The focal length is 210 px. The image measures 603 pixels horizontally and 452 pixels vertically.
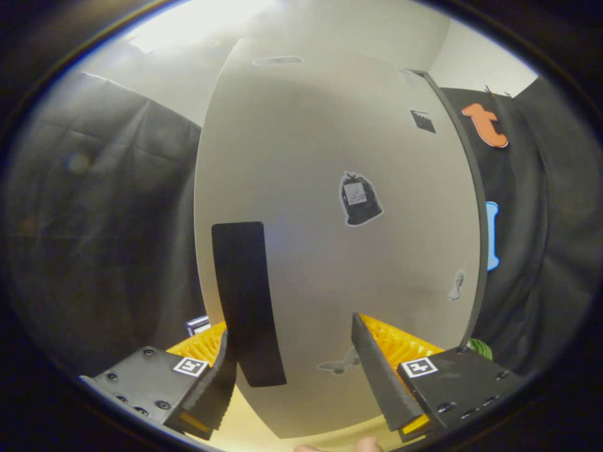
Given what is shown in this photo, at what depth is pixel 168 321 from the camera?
1.978ft

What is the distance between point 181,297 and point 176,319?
0.371 ft

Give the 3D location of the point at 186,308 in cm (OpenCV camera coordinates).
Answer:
(-48.9, 38.7, 69.9)

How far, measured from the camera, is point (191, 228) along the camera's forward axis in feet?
2.668

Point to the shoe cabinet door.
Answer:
(338, 238)

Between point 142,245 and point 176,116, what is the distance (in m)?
0.662

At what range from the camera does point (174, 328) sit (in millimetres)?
612

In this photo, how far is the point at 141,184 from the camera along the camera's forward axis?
57.0 cm

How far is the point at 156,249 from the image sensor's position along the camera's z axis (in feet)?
2.095

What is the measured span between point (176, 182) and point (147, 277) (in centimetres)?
45.4

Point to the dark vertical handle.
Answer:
[247,301]

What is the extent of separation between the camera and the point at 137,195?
0.560m

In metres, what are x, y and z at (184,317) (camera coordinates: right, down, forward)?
(-0.495, 0.426, 0.675)

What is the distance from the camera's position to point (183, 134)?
746 millimetres

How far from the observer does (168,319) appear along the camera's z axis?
0.606 metres

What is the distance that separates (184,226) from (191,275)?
241mm

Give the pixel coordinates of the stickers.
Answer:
(360, 199)
